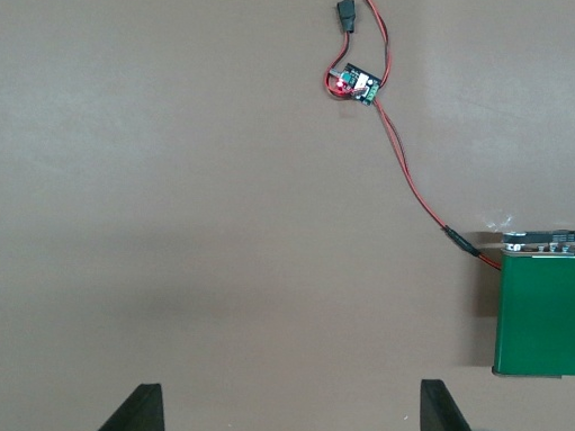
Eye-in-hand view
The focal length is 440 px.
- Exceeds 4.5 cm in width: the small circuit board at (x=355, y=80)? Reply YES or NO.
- NO
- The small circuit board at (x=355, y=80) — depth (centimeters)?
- 54 cm
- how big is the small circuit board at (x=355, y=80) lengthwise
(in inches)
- 2 in
